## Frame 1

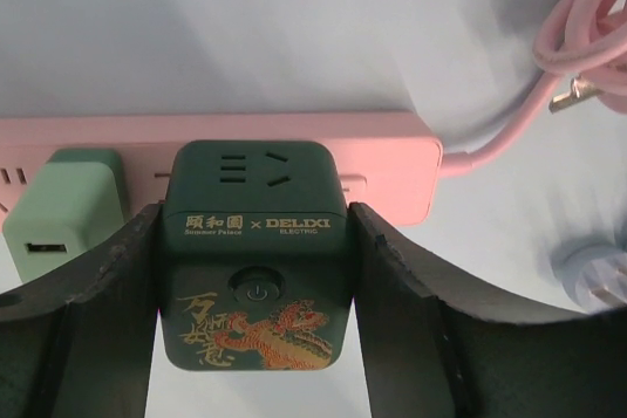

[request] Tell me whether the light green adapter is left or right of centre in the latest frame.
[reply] Left
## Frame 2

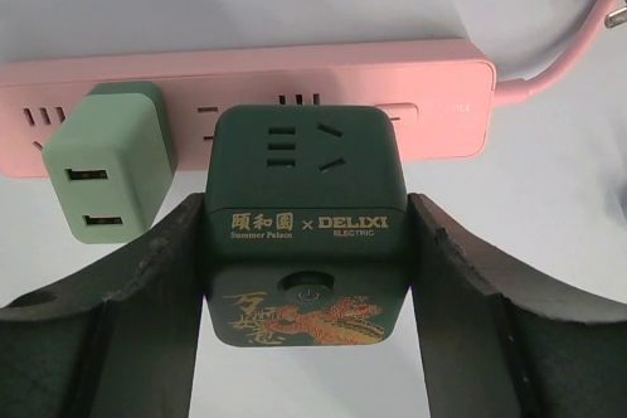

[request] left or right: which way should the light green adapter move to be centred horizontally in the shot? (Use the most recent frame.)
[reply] Right
